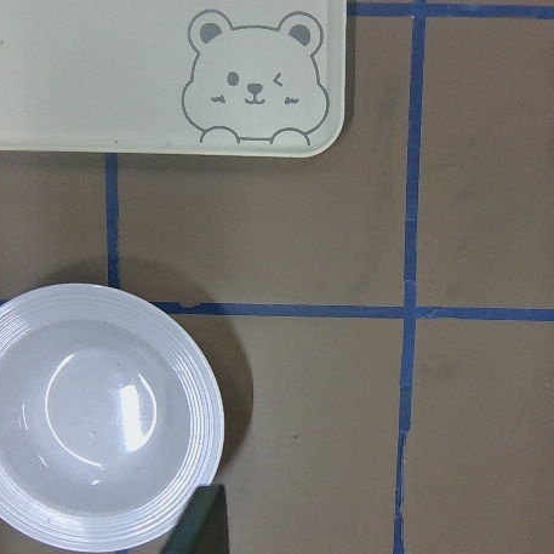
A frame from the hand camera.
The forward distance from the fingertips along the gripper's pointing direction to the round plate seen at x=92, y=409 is 31 centimeters.
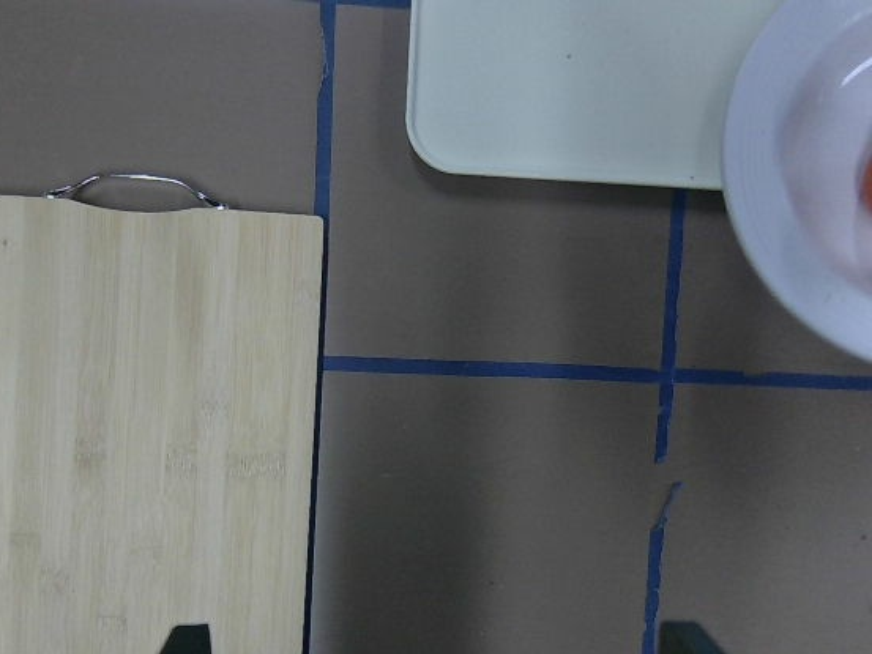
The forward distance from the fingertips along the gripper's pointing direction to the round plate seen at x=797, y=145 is 30 centimeters.
